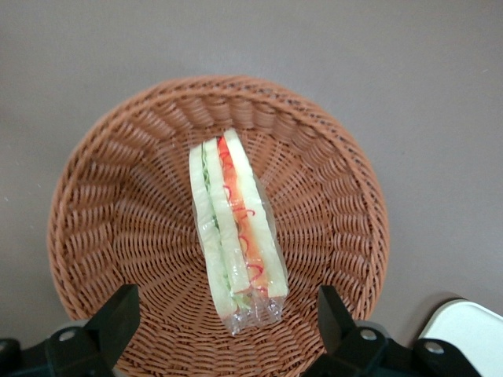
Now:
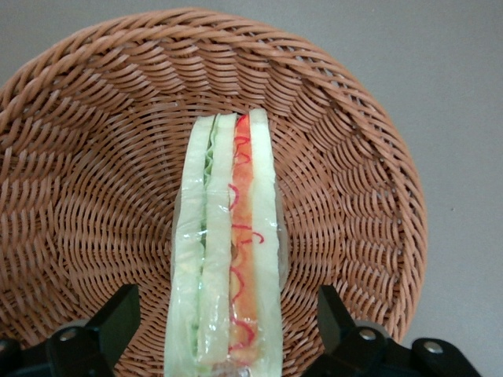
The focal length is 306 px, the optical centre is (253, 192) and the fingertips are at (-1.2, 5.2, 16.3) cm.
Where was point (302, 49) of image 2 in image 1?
[273, 90]
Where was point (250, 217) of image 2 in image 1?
[242, 201]
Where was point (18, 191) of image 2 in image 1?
[87, 239]
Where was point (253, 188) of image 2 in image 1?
[239, 183]
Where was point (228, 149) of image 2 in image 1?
[216, 163]
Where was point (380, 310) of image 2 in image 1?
[357, 287]
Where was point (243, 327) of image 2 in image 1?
[254, 266]
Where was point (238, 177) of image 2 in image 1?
[227, 178]
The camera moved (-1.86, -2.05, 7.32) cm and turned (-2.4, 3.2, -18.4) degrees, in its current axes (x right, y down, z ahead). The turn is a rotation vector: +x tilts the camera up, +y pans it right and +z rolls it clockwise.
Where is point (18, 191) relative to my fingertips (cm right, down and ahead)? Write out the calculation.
Match in image 1: (87, 239)
Lens distortion: small
Without the rotation = (87, 239) rotated by (2.4, -3.2, 18.4) degrees = (60, 168)
Parallax in x = 60 - 18 = 42 px
Pixels from centre = 60 - 253 = -193 px
Depth = (focal length × move right - pixels from centre × move ahead) / parallax = (306 × (-1.86) - (-193) × 7.32) / 42 = (-569.16 - (-1412.76)) / 42 = 843.6 / 42 = 20.1 cm
Right of the camera = (x - centre x) × depth / focal length = (18 - 253) × 20.1 / 306 = -15.4 cm
Down from the camera = (y - centre y) × depth / focal length = (191 - 192) × 20.1 / 306 = -0.1 cm
From the fingertips = (right, down, depth) - fingertips = (-15.4, -0.1, 20.1) - (-1.2, 5.2, 16.3) = (-14.2, -5.3, 3.8) cm
Is that point where the fingertips would close? no
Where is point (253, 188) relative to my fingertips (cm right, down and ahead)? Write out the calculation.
Match in image 1: (239, 183)
Lens distortion: small
Without the rotation = (239, 183) rotated by (2.4, -3.2, 18.4) degrees = (228, 164)
Parallax in x = 228 - 253 = -25 px
Pixels from centre = 228 - 253 = -25 px
Depth = (focal length × move right - pixels from centre × move ahead) / parallax = (306 × (-1.86) - (-25) × 7.32) / (-25) = (-569.16 - (-183)) / (-25) = -386.16 / (-25) = 15.4 cm
Right of the camera = (x - centre x) × depth / focal length = (253 - 253) × 15.4 / 306 = 0.0 cm
Down from the camera = (y - centre y) × depth / focal length = (188 - 192) × 15.4 / 306 = -0.2 cm
From the fingertips = (right, down, depth) - fingertips = (0.0, -0.2, 15.4) - (-1.2, 5.2, 16.3) = (1.2, -5.4, -0.9) cm
Is that point where the fingertips would close? no
